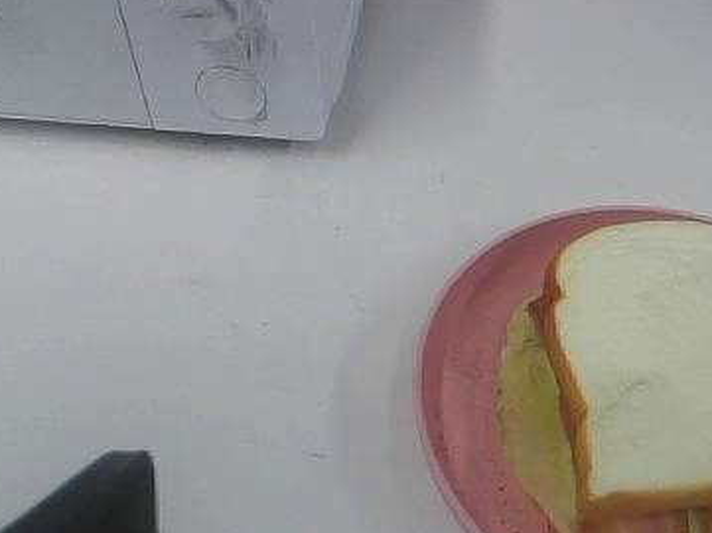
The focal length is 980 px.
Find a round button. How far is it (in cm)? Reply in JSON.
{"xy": [227, 91], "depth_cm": 50.4}
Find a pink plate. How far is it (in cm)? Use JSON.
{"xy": [458, 372], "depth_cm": 44.0}
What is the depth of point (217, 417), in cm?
43.5
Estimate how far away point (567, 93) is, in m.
0.58
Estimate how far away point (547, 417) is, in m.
0.41
